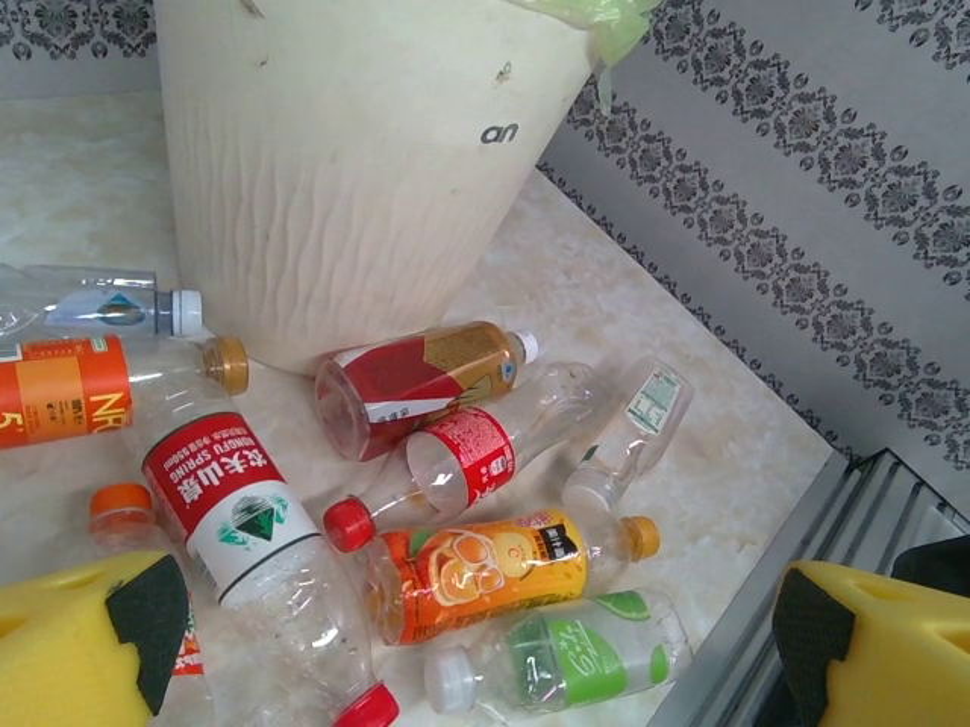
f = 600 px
For someone behind the camera facing the same way, is the orange-label bottle at (65,390) on their right-hand side? no
Where should a robot be, right or left of the orange-label bottle at (65,390), to pull it away from the side edge of the picture it's nearest? right
